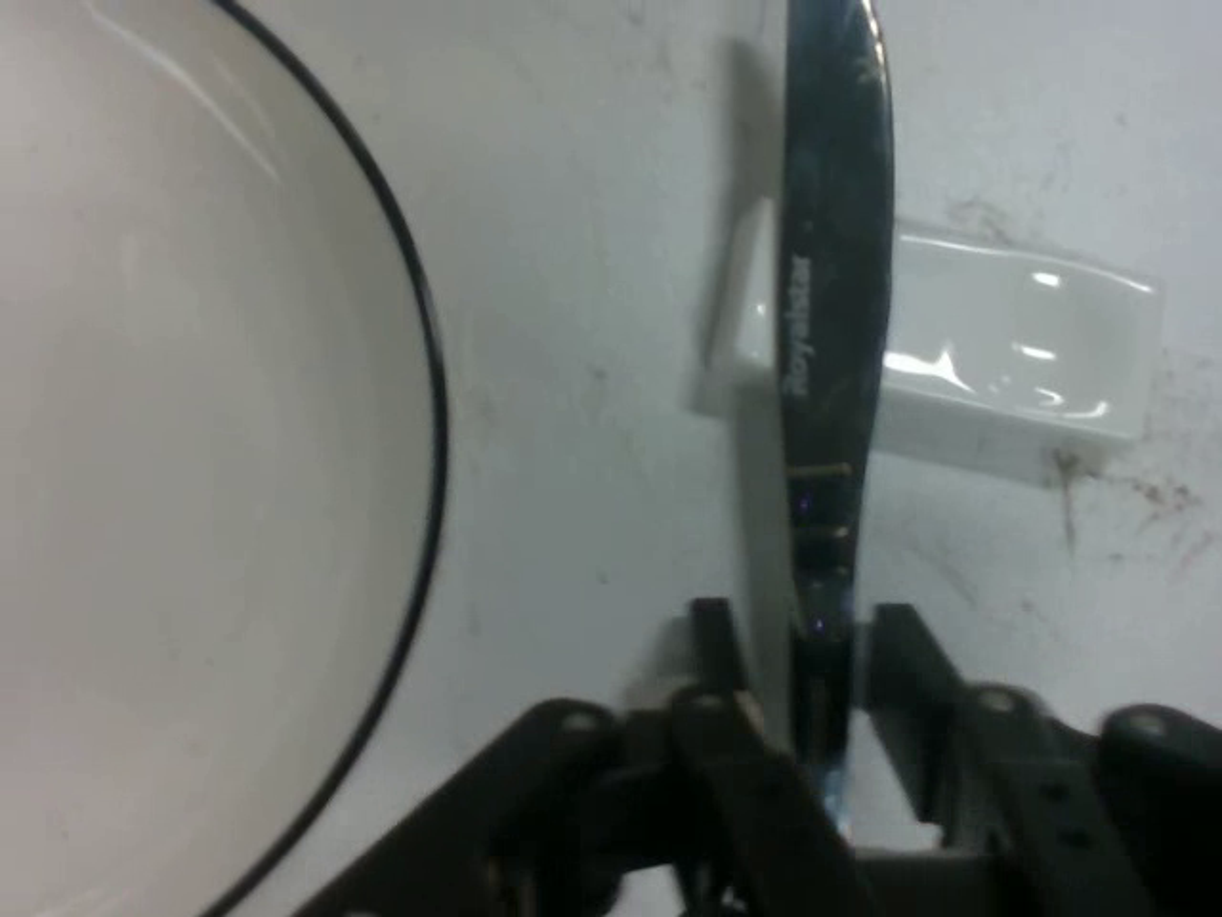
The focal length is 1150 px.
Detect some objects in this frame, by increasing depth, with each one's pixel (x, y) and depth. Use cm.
- silver table knife: [837, 197], 18.5 cm
- white plate: [222, 423], 19.7 cm

